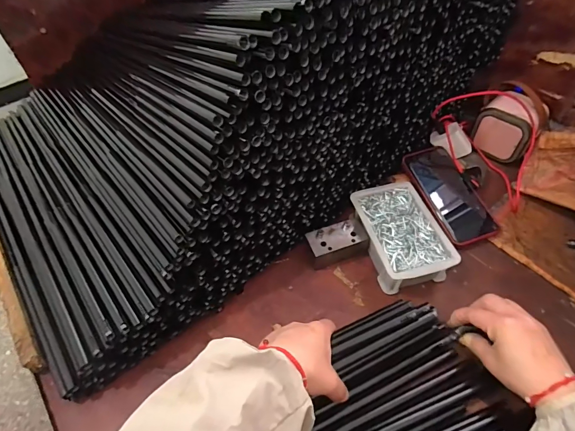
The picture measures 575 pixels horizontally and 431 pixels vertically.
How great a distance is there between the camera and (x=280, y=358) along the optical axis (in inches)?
11.41

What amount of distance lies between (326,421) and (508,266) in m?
0.322

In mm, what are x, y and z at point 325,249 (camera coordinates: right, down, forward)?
(51, 46, 475)

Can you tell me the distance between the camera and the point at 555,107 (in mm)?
566

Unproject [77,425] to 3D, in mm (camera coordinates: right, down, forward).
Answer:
(-226, 227, 385)

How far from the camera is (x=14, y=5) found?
588 millimetres

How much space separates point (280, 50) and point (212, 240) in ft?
0.694

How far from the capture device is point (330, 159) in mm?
461

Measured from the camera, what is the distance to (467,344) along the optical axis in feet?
1.338

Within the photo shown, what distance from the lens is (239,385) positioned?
0.276 m

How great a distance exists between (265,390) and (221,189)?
0.194 metres

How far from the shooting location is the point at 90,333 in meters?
0.383

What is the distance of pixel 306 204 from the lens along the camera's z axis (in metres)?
0.473

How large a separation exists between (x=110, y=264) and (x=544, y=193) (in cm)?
60.8

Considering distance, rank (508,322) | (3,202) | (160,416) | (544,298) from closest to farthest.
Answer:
(160,416)
(508,322)
(544,298)
(3,202)

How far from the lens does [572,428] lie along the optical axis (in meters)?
0.287

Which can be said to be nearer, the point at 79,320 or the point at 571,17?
the point at 79,320

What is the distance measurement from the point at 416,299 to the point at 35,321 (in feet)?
1.545

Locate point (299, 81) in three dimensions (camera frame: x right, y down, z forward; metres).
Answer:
(0.013, -0.137, 0.365)

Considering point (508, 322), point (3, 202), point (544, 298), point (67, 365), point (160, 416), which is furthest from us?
point (3, 202)

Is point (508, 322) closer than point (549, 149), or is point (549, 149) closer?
point (508, 322)

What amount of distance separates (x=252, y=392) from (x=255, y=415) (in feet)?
0.055
